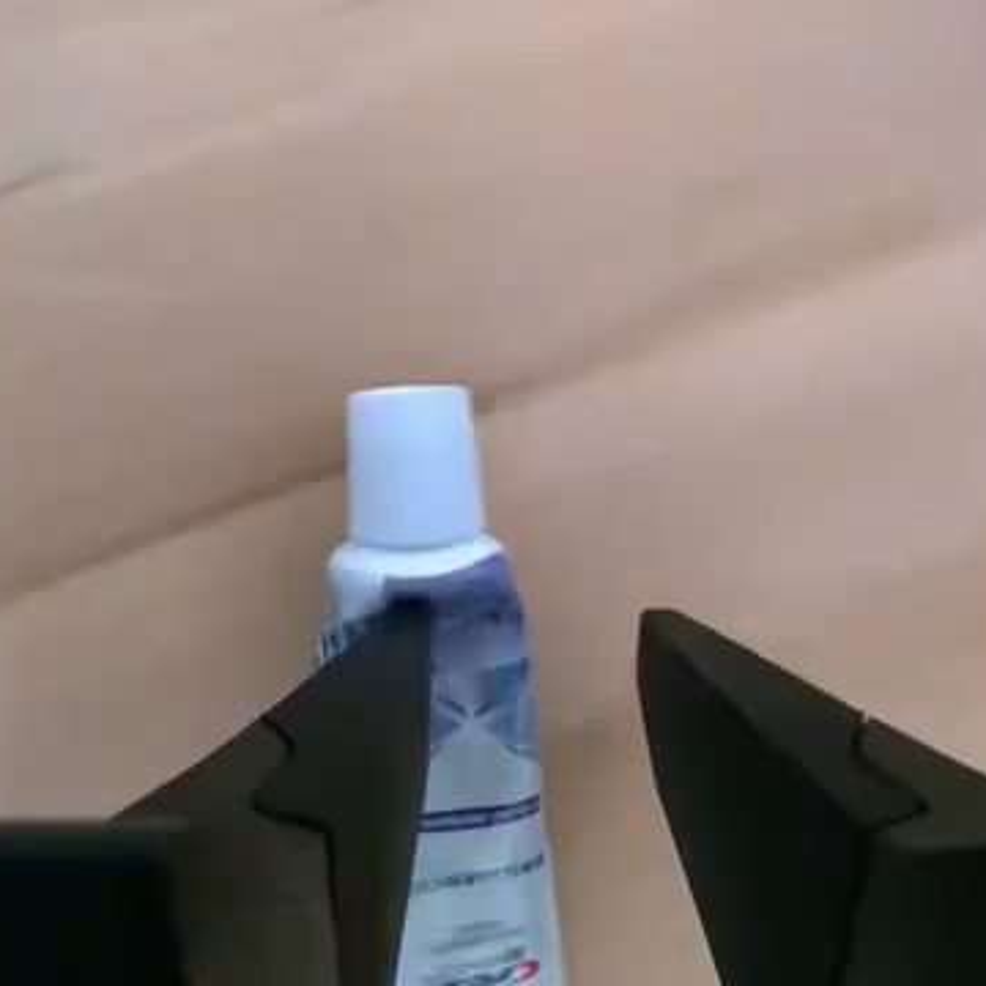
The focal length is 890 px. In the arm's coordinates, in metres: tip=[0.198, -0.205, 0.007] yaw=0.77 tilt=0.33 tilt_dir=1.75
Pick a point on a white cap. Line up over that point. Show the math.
White cap: pixel (412, 423)
Going straight down, the gripper lands at: (530, 646)
Gap right in the picture ≈ -0.015 m
Gap up in the picture ≈ 0.029 m
Picture right, in the arm's axes = (cos(yaw), sin(yaw)) = (cos(0.77), sin(0.77)) = (0.718, 0.696)
Picture up, in the arm's axes = (-sin(yaw), cos(yaw)) = (-0.696, 0.718)
Move = gap right × picture right + gap up × picture up = -0.015 × (0.718, 0.696) + 0.029 × (-0.696, 0.718) = (-0.031, 0.010) m
Goal = tip + move = (0.198, -0.205) + (-0.031, 0.010) = (0.167, -0.195) m
Distance to move = √((-0.031)² + 0.010²) = 0.033 m
Lined up already (within 0.02 m)? 0.033 ≥ 0.02, so no
